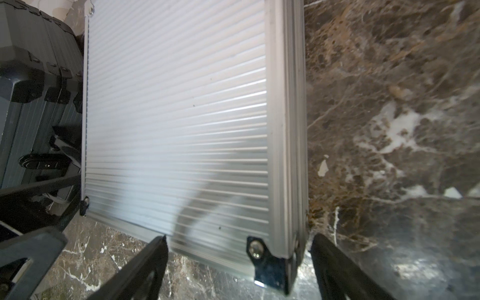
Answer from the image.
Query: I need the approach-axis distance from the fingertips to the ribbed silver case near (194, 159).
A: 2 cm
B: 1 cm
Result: A
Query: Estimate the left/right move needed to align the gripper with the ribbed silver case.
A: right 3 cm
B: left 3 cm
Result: B
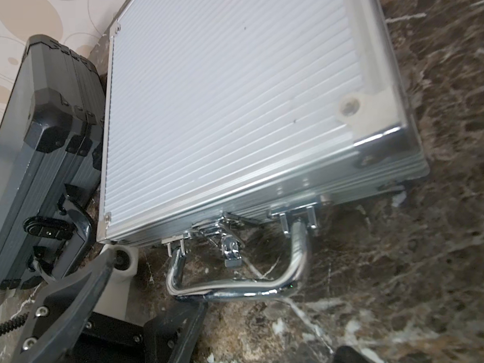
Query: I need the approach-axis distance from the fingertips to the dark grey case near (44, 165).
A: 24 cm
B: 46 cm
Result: A
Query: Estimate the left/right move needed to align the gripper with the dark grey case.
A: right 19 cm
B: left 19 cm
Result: B
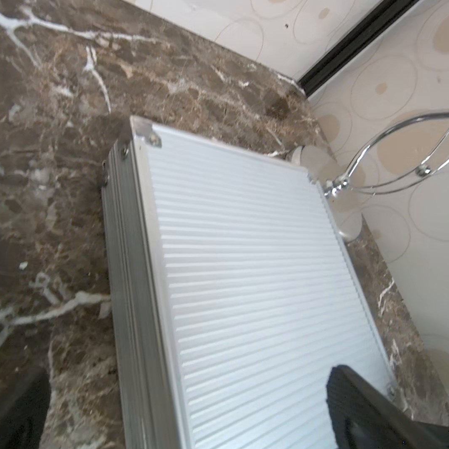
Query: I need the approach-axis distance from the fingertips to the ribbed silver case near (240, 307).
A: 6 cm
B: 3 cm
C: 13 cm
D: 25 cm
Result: A
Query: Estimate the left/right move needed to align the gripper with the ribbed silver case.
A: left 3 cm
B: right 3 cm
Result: B
